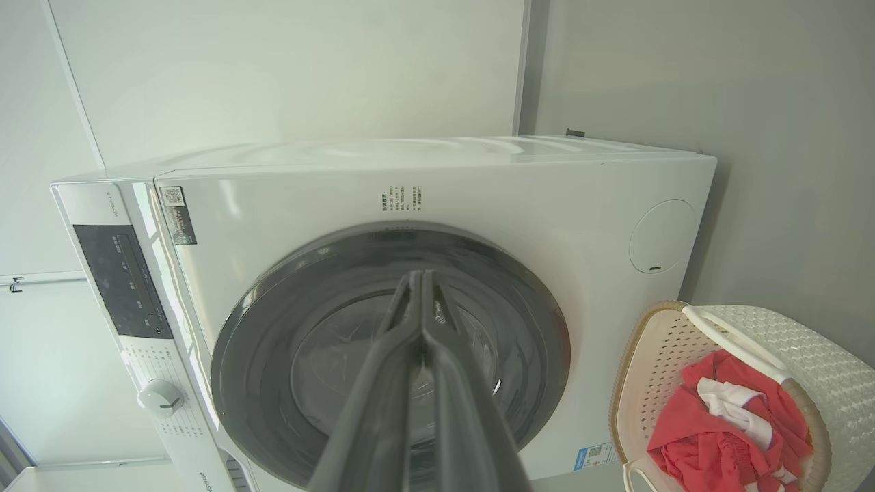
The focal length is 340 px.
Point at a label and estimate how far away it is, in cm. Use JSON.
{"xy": [402, 197], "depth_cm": 40.1}
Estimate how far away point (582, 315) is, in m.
0.501
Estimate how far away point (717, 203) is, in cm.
48.3
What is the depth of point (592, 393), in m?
0.571
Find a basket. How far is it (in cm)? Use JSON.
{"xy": [794, 354], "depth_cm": 29.5}
